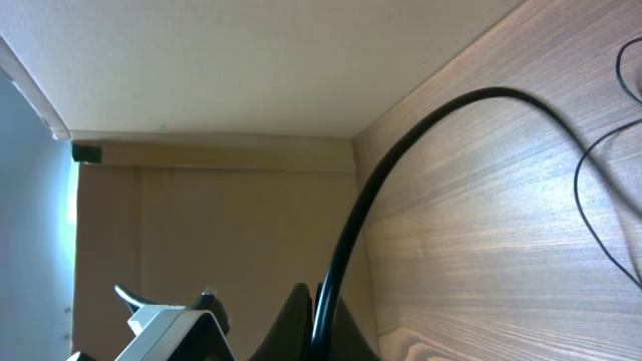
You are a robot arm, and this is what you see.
From the viewpoint of this photo, the point at (19, 209) is 1857 mm away.
The depth at the point at (322, 324) is 71 mm.
Going straight from the point at (556, 209) to the point at (172, 109) covers 757 mm.
A string stretched from the point at (365, 326) to the point at (314, 25) would measure 781 mm.
Between the point at (475, 164) and the point at (556, 209), the lens is nearest to the point at (556, 209).
distance from the point at (322, 324) to the point at (475, 164) is roughly 611 mm
